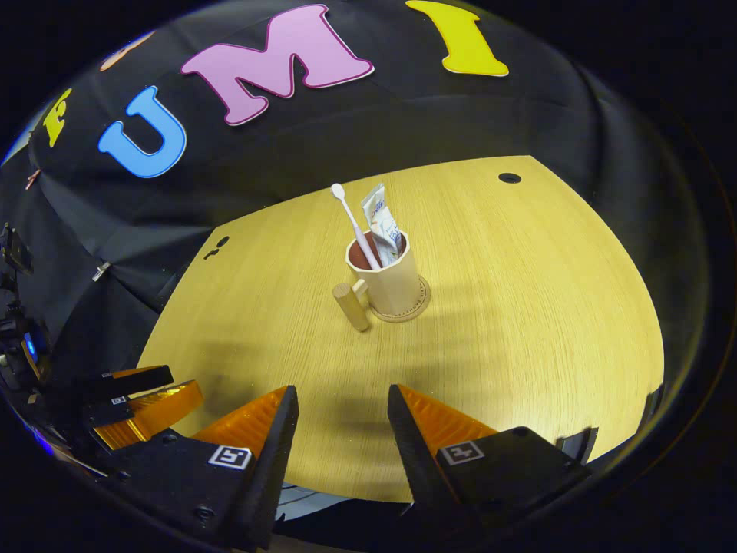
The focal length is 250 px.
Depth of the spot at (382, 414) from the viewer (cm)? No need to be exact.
~24 cm

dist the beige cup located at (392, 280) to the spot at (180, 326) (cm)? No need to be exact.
~55 cm

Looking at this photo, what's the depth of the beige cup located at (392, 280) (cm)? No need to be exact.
~28 cm

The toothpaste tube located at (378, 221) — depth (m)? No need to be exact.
~0.27 m

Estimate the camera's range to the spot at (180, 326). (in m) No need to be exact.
~0.48 m

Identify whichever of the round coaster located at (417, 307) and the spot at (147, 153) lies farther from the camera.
the spot at (147, 153)

